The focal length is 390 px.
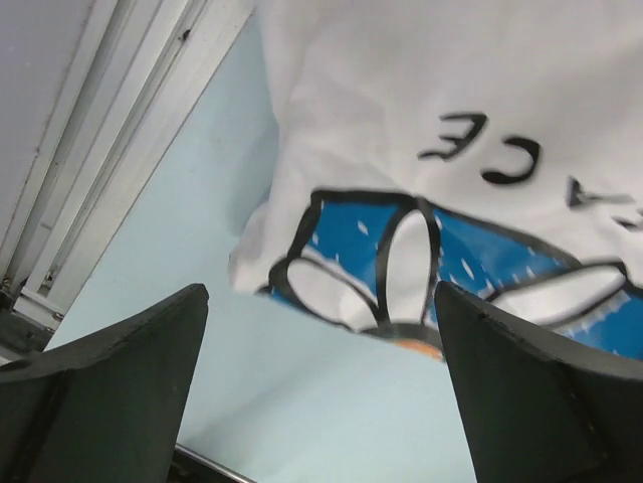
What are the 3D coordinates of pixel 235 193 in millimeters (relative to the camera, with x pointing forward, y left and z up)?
(214, 49, 27)

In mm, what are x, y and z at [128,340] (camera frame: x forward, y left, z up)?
(90, 46, -23)

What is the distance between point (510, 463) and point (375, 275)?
11.9cm

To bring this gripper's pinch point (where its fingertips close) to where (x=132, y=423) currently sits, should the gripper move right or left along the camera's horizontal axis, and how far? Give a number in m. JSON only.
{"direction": "left", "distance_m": 0.043}

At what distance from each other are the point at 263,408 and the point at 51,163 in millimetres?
250

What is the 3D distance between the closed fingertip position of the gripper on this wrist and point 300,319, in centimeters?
12.0

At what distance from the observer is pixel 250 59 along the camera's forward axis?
0.171 metres

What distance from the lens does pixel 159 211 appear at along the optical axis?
230 millimetres

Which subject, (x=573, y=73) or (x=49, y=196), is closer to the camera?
(x=573, y=73)

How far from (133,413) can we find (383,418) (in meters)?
0.267

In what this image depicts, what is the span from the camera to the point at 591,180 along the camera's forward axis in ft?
0.460

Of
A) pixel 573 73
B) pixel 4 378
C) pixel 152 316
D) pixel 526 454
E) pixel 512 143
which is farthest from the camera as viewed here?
pixel 512 143

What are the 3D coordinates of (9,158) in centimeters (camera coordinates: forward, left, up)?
(26.2, 21.5, 5.8)

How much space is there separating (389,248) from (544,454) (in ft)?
0.408

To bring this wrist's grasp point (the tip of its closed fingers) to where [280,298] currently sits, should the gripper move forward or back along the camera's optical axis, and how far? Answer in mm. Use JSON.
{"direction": "forward", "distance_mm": 51}

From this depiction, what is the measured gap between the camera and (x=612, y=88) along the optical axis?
12.3 cm

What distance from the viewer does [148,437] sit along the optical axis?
0.098 m

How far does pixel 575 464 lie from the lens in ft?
0.229

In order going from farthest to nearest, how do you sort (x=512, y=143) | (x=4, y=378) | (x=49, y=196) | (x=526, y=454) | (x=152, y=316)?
1. (x=49, y=196)
2. (x=512, y=143)
3. (x=152, y=316)
4. (x=526, y=454)
5. (x=4, y=378)

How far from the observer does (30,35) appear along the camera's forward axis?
21.1 cm

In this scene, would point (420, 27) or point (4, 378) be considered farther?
point (420, 27)

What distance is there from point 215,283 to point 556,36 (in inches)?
8.60

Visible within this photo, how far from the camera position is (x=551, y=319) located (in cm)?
18.8

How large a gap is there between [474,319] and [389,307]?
0.332ft

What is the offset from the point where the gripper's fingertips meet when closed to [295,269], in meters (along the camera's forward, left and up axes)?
(0.035, 0.012, 0.006)

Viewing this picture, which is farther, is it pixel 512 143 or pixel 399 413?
pixel 399 413

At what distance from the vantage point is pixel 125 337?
0.092m
